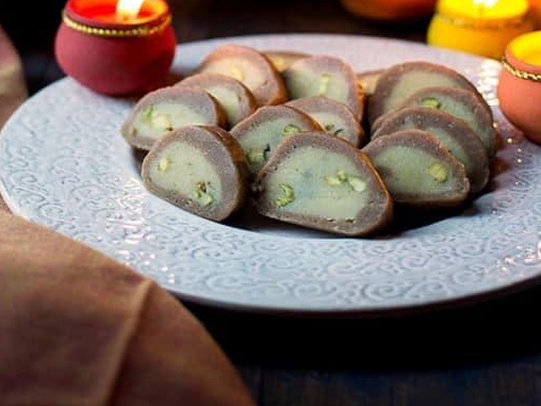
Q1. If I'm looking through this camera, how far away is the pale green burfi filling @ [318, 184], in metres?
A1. 0.746 m.

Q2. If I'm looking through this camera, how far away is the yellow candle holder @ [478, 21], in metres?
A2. 0.908 m.

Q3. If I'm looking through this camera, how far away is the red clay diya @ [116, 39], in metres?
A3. 0.843 m.

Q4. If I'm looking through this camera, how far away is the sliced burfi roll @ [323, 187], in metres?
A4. 0.745 m.

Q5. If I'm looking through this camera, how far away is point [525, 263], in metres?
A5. 0.724 m.

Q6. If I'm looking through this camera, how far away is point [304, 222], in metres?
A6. 0.749 m.

